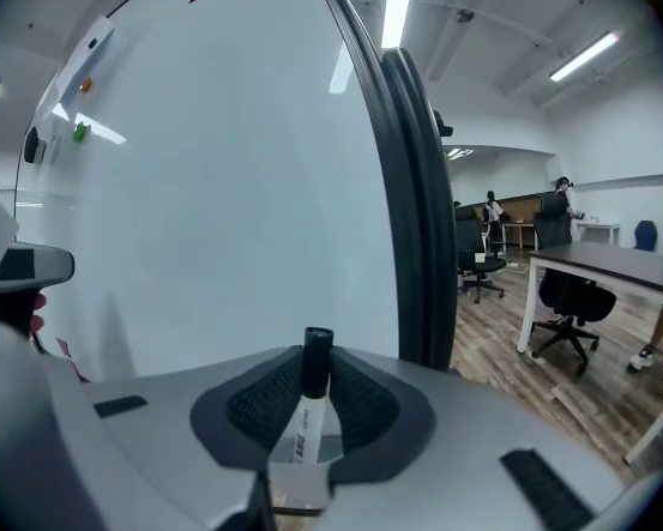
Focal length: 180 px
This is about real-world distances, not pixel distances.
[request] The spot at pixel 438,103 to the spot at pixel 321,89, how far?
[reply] Approx. 156.3 inches
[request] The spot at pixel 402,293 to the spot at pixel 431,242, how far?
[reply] Approx. 1.6 inches
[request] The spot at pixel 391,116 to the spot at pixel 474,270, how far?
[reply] Approx. 113.8 inches
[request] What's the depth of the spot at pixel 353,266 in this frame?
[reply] Approx. 5.2 inches
